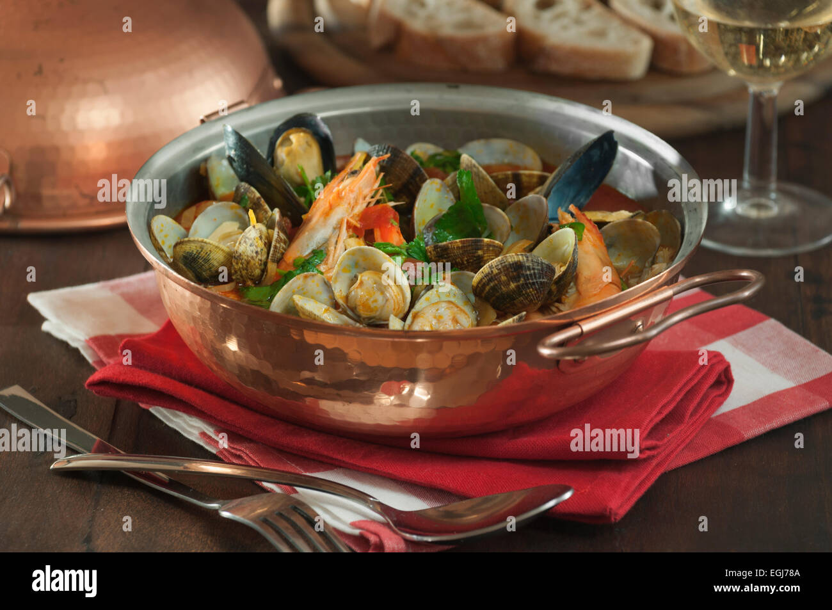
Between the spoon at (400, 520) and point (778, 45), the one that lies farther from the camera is point (778, 45).
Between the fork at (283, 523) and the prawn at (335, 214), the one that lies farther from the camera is the prawn.
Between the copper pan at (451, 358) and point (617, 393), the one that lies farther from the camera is point (617, 393).
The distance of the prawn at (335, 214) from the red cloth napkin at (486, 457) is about 12.6cm.
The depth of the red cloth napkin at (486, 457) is 58.2cm.
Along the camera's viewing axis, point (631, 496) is 55.8cm out.
